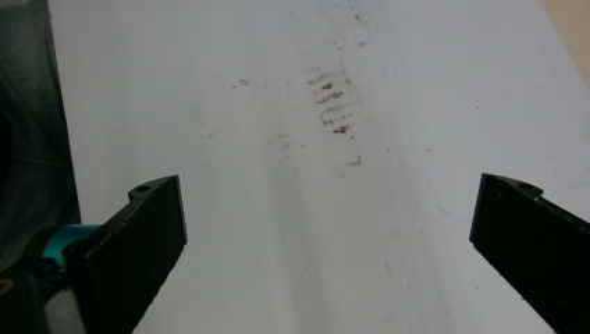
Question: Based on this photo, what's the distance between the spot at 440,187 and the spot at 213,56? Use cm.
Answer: 24.9

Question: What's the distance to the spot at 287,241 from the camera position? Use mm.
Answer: 261

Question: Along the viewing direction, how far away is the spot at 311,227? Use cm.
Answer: 26.5

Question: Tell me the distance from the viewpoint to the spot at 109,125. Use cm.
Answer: 27.3

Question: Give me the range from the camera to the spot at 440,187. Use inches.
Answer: 11.0

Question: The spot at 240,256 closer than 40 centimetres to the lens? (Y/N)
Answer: Y

